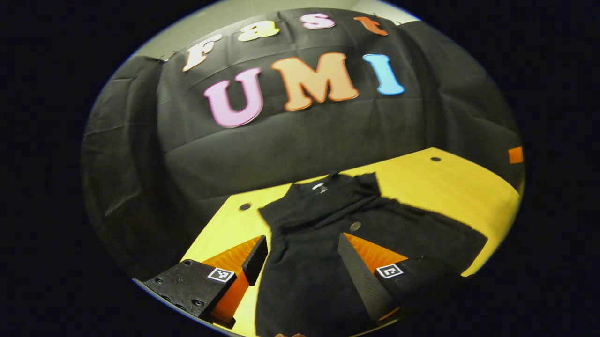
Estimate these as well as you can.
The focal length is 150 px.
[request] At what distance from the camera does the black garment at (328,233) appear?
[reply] 291 millimeters
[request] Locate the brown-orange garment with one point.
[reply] not in the image
